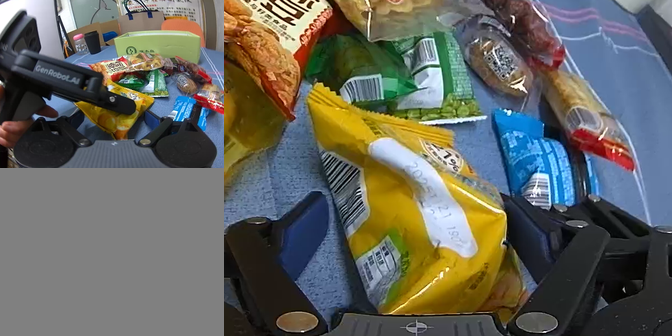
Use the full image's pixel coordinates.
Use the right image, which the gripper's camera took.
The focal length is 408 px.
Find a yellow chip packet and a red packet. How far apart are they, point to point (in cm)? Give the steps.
Yellow chip packet: at (413, 203), depth ≈ 12.7 cm
Red packet: at (239, 12), depth ≈ 14.4 cm
Difference across the image ≈ 9.6 cm
Depth difference = 14.4 - 12.7 = 1.7 cm
Straight-line distance = sqrt(difference across the image^2 + depth difference^2) = sqrt(9.6^2 + 1.7^2) = 9.7 cm
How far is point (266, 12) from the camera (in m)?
0.157
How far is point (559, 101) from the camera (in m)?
0.264
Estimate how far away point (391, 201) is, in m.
0.130
